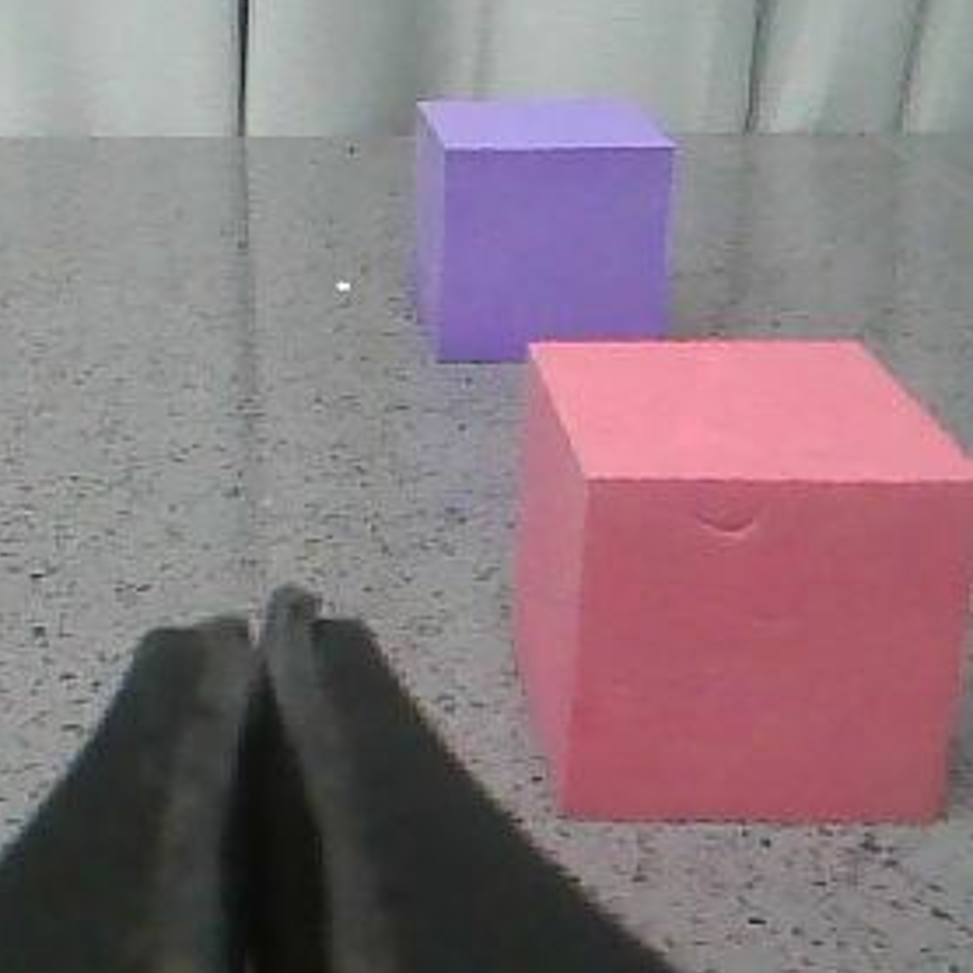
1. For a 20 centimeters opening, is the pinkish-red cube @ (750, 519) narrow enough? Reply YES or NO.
YES.
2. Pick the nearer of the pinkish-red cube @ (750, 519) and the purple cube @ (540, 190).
pinkish-red cube
